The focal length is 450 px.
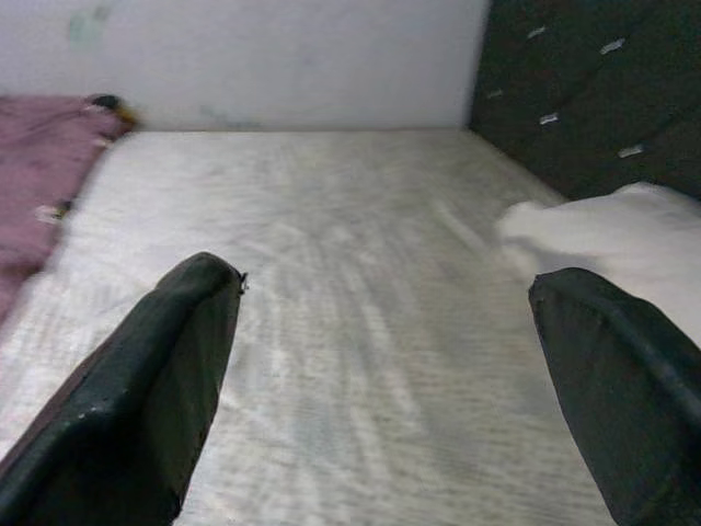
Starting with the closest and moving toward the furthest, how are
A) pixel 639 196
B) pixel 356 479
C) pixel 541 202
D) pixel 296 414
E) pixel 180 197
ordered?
pixel 356 479, pixel 296 414, pixel 639 196, pixel 180 197, pixel 541 202

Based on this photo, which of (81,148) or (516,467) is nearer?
(516,467)

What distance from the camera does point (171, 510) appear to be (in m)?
0.071

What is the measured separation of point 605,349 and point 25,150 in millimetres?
1293

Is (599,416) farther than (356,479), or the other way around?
(356,479)

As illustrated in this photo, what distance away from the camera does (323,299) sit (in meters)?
0.719

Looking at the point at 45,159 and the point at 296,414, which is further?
the point at 45,159

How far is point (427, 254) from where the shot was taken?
858mm

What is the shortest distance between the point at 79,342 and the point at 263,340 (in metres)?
0.247

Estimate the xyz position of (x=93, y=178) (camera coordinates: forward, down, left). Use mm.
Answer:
(1024, -190, 592)

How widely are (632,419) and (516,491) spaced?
48.1 centimetres

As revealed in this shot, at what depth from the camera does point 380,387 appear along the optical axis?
1.899 ft

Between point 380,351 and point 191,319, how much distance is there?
57.6cm

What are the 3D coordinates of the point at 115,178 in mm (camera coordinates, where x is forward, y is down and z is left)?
(1032, -191, 546)

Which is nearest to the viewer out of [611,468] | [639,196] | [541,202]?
[611,468]

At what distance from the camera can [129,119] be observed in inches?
50.53

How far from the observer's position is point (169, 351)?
0.065 meters

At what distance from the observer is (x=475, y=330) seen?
2.255 ft

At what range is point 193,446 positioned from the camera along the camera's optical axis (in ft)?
0.257

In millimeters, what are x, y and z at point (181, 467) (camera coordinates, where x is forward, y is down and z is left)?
(73, 34, 28)

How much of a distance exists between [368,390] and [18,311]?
1.710ft

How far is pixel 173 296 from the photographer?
75 millimetres

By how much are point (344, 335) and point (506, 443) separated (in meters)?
0.254
